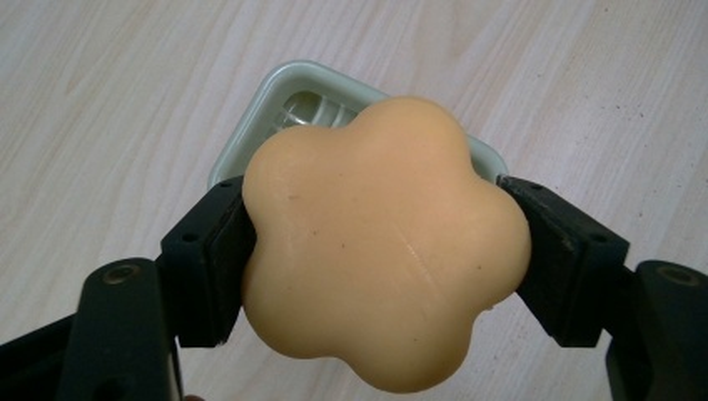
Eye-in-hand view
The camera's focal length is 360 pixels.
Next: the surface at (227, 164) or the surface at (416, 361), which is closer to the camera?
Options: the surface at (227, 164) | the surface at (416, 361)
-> the surface at (416, 361)
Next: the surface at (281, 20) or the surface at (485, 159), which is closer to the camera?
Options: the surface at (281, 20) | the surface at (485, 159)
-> the surface at (485, 159)
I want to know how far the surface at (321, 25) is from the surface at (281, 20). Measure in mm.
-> 24mm
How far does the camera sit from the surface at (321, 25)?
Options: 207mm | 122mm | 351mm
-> 207mm
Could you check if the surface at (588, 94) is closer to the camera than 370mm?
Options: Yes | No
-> Yes
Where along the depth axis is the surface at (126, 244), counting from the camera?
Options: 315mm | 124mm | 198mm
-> 198mm
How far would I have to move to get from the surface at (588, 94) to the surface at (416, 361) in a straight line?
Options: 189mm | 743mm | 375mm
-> 189mm
